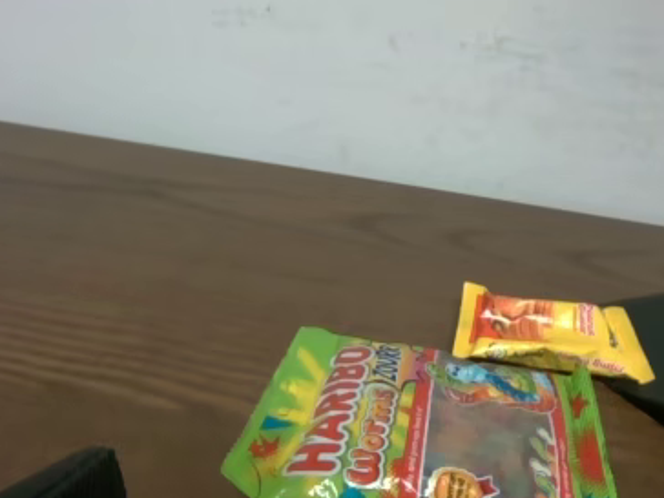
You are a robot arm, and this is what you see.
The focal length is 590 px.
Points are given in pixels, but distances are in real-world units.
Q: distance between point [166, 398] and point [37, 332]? ~3.9 in
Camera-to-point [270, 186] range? ~22.8 in
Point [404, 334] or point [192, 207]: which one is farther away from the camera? Point [192, 207]
